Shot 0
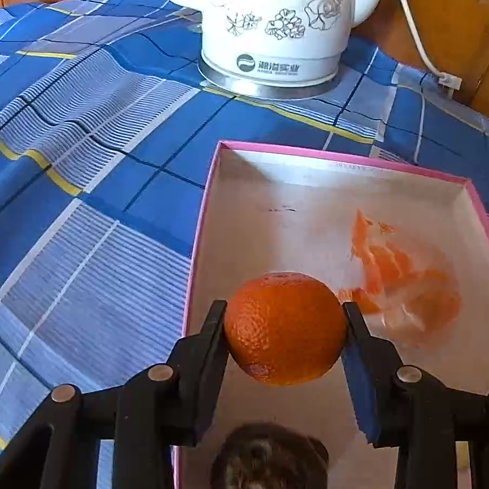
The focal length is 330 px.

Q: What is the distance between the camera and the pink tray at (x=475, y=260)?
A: 0.204 m
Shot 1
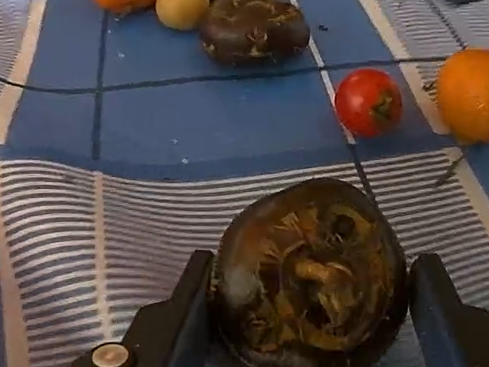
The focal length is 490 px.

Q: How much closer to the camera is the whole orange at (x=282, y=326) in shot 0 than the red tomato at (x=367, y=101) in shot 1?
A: 0.079 m
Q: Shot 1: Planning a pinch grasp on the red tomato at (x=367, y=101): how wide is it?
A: 0.025 m
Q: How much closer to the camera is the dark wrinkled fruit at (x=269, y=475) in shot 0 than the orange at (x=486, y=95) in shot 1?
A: 0.072 m
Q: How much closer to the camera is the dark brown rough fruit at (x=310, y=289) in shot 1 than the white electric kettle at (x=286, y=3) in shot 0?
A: 0.125 m
